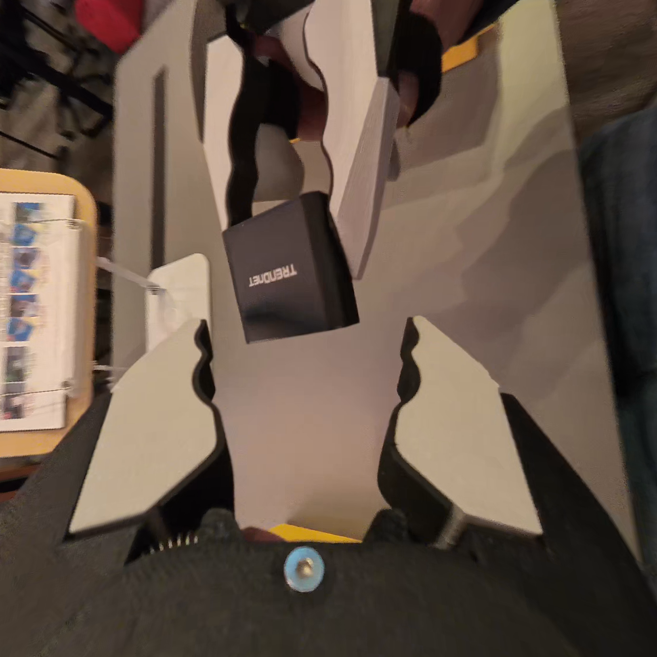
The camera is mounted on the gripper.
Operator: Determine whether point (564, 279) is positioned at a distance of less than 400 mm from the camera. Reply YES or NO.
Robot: YES.
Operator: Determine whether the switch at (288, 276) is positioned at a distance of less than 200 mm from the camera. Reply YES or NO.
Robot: YES.
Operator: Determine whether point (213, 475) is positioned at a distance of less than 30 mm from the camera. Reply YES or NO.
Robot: NO.
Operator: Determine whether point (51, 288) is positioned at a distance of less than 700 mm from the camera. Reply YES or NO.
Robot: YES.
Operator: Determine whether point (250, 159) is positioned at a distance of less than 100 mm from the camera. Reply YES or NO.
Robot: NO.
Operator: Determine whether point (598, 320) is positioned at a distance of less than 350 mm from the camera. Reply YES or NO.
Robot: YES.
